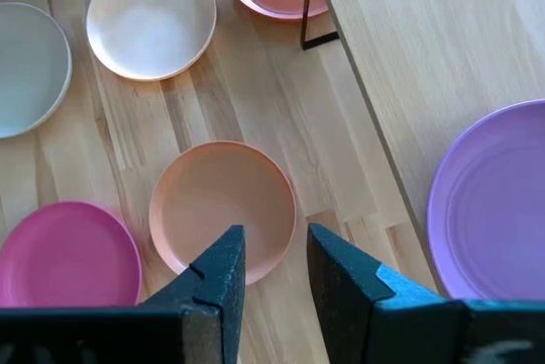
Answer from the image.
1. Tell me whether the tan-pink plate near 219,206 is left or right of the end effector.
From what I can see, left.
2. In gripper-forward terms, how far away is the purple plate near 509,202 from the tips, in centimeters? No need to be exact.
Something like 14 centimeters.
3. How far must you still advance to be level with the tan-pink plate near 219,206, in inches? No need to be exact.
12 inches or so.
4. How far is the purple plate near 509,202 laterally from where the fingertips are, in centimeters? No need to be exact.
Roughly 20 centimeters right for the purple plate near 509,202.
